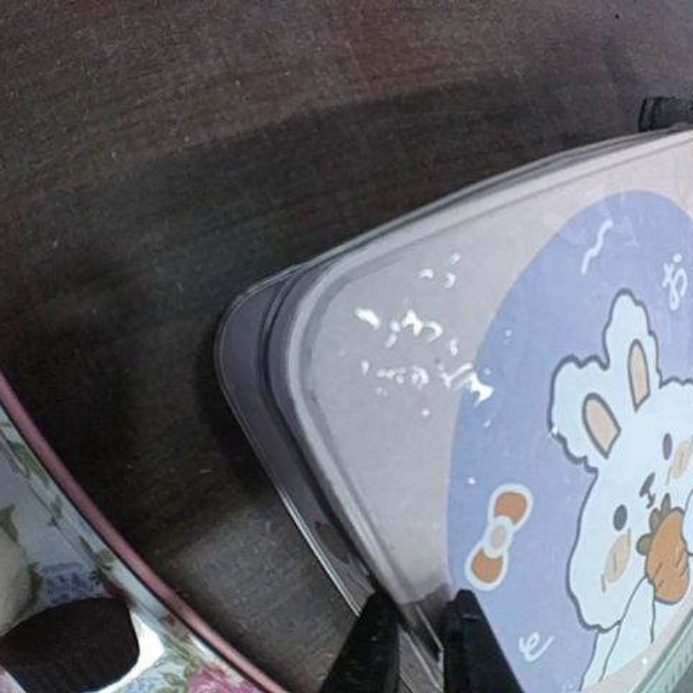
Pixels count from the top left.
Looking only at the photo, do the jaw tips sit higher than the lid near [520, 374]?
No.

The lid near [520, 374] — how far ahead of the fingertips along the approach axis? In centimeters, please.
Roughly 3.0 centimeters.

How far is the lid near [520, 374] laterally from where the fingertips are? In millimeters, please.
21 millimeters right to line up with the lid near [520, 374].

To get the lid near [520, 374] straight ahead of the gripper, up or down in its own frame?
In the gripper's frame, pointing straight at the lid near [520, 374] requires the gripper to move up.

